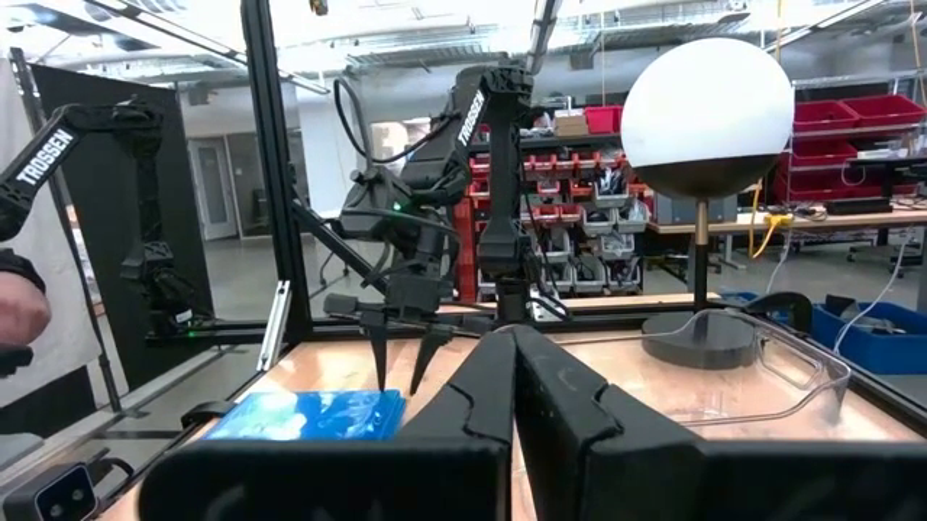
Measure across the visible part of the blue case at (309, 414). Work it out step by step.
Real span ≈ 18.5 cm
Edge pixels: (228, 414), (401, 414)
Apparent span = 401 − 228 = 173 px
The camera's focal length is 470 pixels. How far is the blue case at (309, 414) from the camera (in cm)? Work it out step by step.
Depth = focal length × real span / apparent span = 470 × 18.5 / 173 = 50.3 cm
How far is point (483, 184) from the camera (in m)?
2.39
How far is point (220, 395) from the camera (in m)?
0.60
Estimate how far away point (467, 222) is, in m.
2.54
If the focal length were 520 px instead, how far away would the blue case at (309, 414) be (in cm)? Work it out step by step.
Depth = focal length × real span / apparent span = 520 × 18.5 / 173 = 55.6 cm
